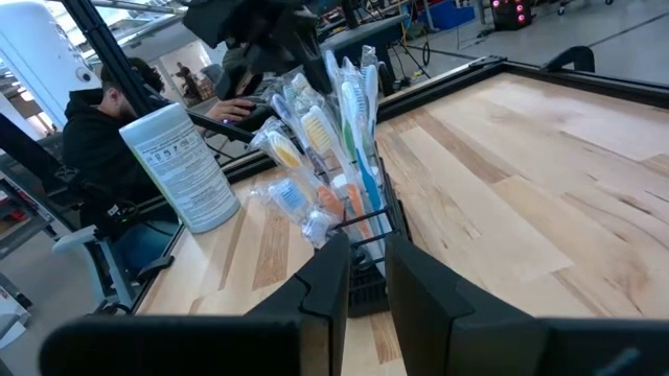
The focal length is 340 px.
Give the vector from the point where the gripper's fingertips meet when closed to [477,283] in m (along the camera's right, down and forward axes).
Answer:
(0.114, 0.063, 0.186)

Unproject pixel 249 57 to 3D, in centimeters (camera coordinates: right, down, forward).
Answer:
(-8.5, -13.1, 33.5)

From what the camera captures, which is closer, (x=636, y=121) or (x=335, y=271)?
(x=335, y=271)

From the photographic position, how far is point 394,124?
0.700 meters

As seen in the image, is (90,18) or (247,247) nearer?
(247,247)

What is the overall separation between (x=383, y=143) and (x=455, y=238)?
324 mm

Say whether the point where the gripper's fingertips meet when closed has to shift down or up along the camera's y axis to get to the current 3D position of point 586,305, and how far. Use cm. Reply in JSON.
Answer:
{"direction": "down", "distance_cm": 6.5}

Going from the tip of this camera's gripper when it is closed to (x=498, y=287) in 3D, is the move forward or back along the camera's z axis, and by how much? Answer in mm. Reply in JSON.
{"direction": "forward", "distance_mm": 174}

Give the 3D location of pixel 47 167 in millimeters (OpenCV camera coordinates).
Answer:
(-639, -50, 748)

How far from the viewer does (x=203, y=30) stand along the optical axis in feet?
0.927

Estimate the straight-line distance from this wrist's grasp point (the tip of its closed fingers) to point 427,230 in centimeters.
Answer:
28.8

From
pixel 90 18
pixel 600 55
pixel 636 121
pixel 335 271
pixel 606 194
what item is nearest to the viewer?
pixel 335 271

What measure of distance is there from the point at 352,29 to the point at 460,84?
2.924 feet

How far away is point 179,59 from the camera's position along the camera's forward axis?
4.194 meters

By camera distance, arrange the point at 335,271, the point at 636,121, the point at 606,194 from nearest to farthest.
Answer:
1. the point at 335,271
2. the point at 606,194
3. the point at 636,121

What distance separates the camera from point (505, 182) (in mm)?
400

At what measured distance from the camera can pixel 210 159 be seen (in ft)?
1.963

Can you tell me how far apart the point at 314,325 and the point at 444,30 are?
6.568m

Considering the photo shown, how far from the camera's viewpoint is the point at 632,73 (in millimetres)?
2274

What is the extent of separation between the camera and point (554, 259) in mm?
285

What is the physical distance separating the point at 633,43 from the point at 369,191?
3564 mm

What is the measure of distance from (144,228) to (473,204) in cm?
89.2

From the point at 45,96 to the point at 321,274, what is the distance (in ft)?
15.060

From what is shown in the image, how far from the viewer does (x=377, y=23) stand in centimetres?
121.2

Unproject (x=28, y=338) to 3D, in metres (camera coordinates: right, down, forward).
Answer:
(-2.077, 1.011, 2.288)

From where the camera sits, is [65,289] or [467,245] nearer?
[467,245]

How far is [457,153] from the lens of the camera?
0.503m
